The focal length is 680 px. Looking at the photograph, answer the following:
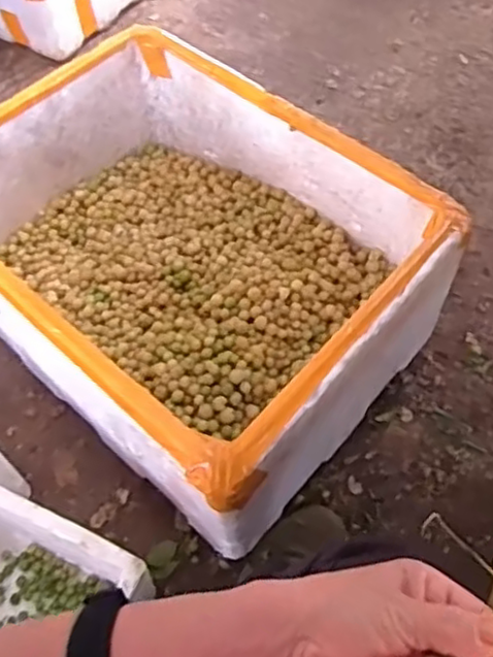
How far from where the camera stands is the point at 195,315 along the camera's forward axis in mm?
849

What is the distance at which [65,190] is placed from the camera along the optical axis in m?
1.022

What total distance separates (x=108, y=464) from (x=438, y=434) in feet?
1.471

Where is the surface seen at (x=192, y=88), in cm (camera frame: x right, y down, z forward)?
(-7.9, -35.0, 95.9)

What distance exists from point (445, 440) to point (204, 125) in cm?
57.5

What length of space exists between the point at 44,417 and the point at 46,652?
2.052ft

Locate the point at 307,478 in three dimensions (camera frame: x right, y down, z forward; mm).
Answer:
(79, 187, 880)

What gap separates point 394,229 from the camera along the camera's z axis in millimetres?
848

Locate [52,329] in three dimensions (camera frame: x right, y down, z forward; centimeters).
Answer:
(-19.3, -0.1, 69.3)

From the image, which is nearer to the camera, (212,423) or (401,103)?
(212,423)

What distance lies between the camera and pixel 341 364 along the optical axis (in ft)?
2.255

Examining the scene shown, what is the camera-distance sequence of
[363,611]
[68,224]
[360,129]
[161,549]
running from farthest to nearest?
[360,129], [68,224], [161,549], [363,611]

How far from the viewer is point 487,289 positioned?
1061mm

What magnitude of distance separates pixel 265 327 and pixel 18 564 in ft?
1.318

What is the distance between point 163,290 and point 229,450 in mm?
307

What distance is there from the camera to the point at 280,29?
4.603 ft

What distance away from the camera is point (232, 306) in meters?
0.837

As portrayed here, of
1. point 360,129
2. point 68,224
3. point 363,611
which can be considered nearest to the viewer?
point 363,611

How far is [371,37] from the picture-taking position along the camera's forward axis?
1379 millimetres

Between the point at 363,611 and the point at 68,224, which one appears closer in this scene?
the point at 363,611

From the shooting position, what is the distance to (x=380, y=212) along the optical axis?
0.854 meters

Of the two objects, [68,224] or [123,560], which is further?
[68,224]

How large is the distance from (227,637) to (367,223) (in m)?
0.630
